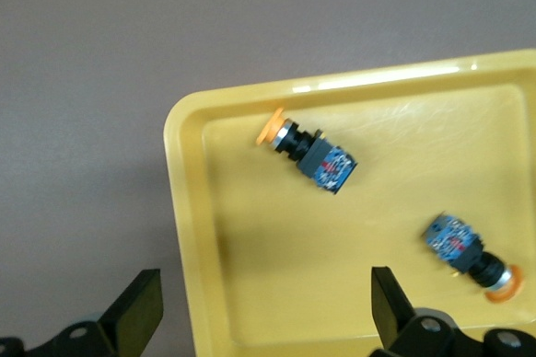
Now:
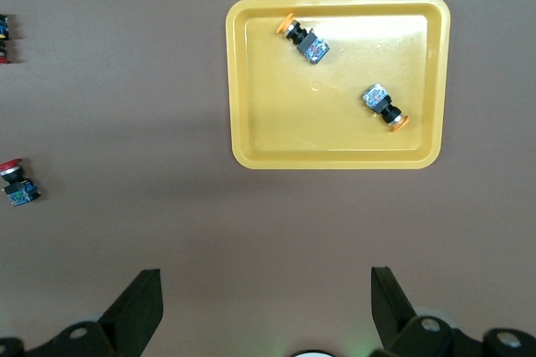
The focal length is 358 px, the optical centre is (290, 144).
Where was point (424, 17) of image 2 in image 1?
[517, 89]
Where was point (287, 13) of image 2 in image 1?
[273, 109]
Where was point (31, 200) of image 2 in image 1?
out of view
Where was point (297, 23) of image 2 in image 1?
[292, 124]
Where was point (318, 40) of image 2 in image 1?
[334, 152]
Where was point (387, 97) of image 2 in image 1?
[476, 242]
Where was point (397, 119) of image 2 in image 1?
[502, 280]
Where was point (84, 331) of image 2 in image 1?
on the gripper
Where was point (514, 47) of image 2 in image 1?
out of view
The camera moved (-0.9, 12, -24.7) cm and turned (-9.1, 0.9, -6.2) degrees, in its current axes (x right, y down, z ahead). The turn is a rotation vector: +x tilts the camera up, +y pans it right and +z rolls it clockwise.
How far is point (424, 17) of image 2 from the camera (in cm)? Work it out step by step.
Match in image 1: (517, 89)
Lens distortion: small
Corrected for the turn = (517, 89) rotated by (9.1, -0.9, 6.2) degrees = (524, 55)
Disparity in x = 524 - 424 = 100 px
Pixels from centre = 524 - 290 = 234 px
Depth = (focal length × move right - pixels from centre × move ahead) / disparity = (358 × (-0.9) - 234 × (-24.7)) / 100 = (-322.2 - (-5779.8)) / 100 = 5457.6 / 100 = 54.6 cm
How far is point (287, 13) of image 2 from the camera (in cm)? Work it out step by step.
Match in image 1: (273, 109)
Lens distortion: small
Corrected for the turn = (273, 109) rotated by (9.1, -0.9, 6.2) degrees = (274, 48)
Disparity in y = 48 - 13 = 35 px
Pixels from centre = 48 - 144 = -96 px
Depth = (focal length × move down - pixels from centre × move ahead) / disparity = (358 × 12 - (-96) × (-24.7)) / 35 = (4296 - 2371.2) / 35 = 1924.8 / 35 = 55.0 cm
